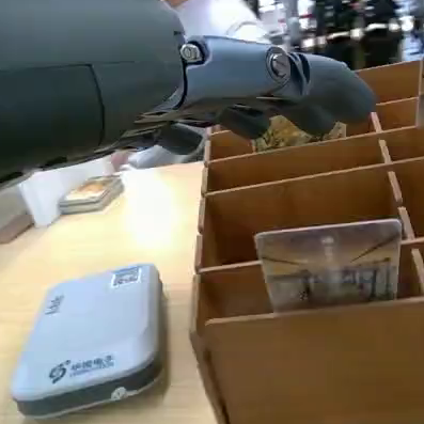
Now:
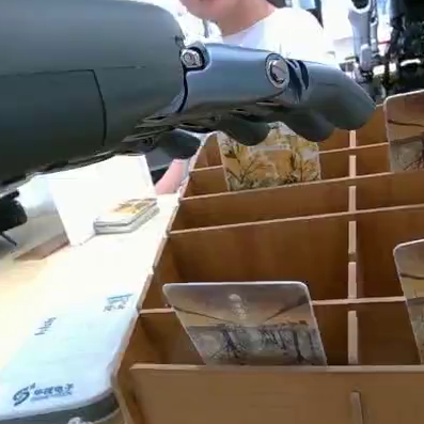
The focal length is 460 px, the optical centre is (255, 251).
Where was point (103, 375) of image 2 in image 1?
[139, 343]
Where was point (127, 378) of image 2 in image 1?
[201, 335]
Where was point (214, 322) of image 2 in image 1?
[297, 268]
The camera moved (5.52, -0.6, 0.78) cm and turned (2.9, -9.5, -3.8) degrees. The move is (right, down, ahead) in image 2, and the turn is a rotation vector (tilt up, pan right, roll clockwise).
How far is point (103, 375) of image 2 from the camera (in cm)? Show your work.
Same point in image 1: (139, 343)
Lens distortion: small
Corrected for the turn = (139, 343) rotated by (-2.9, 9.5, 3.8) degrees = (210, 359)
Disparity in x = 210 - 103 = 107 px
Pixels from centre = 210 - 255 = -45 px
Depth = (focal length * move right - pixels from centre * move ahead) / disparity = (460 * 5.52 - (-45) * 0.78) / 107 = (2539.2 - (-35.1)) / 107 = 2574.3 / 107 = 24.1 cm
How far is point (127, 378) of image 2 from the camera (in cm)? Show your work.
Same point in image 1: (201, 335)
Lens distortion: small
Corrected for the turn = (201, 335) rotated by (-2.9, 9.5, 3.8) degrees = (271, 357)
Disparity in x = 271 - 127 = 144 px
Pixels from centre = 271 - 255 = 16 px
Depth = (focal length * move right - pixels from centre * move ahead) / disparity = (460 * 5.52 - 16 * 0.78) / 144 = (2539.2 - 12.48) / 144 = 2526.72 / 144 = 17.5 cm
